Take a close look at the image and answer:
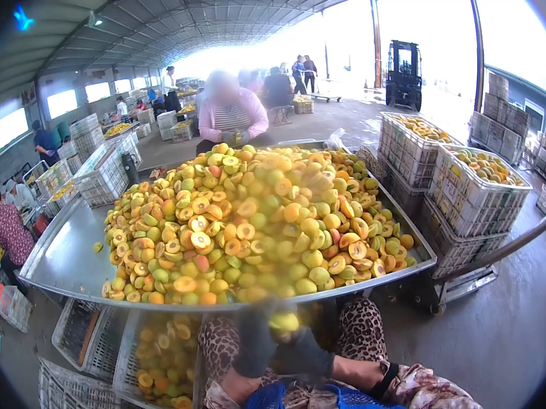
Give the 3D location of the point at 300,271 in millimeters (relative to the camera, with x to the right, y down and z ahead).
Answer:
(81, 197, 587)

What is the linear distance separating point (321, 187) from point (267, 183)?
20.9 cm

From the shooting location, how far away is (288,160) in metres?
0.831

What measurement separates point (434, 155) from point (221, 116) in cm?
141.8

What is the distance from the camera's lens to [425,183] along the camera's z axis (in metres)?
0.909

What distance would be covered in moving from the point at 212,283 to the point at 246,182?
413mm

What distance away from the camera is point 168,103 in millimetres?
4142

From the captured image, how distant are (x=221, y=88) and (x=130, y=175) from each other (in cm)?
93.3

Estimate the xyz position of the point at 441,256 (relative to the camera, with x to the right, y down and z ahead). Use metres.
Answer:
(0.778, 0.242, 0.715)

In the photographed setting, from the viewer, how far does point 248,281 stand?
0.622 meters

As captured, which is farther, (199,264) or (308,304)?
(308,304)

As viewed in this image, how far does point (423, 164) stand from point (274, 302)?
939 millimetres

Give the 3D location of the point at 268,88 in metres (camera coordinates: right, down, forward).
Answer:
(-0.092, -2.079, 3.355)

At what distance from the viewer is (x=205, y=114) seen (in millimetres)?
1441

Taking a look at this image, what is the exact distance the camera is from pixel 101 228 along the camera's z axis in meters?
1.195

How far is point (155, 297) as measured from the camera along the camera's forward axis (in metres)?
0.556

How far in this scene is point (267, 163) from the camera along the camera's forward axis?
817 millimetres

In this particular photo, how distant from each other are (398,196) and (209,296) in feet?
3.638

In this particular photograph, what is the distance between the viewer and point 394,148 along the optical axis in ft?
3.565
